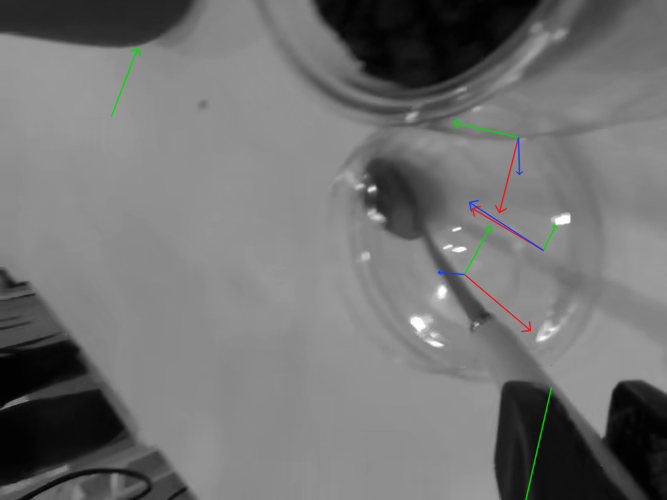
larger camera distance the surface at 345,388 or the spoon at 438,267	The surface at 345,388
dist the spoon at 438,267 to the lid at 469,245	1.4 centimetres
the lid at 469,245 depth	20.0 centimetres
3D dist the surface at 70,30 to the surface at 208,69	5.7 centimetres
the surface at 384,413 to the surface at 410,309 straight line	4.9 centimetres
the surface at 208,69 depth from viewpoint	28.2 centimetres
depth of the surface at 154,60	31.5 centimetres
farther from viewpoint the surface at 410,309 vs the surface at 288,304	The surface at 288,304
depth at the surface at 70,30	25.8 centimetres
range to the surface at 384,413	24.8 centimetres
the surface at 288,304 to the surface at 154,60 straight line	14.1 centimetres
